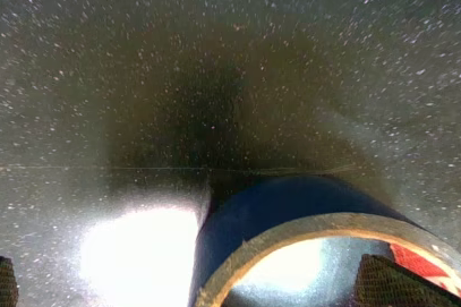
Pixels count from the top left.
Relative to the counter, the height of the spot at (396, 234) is 5.0cm.
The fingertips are 5.6cm off the counter.
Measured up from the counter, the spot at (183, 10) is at 0.0cm.
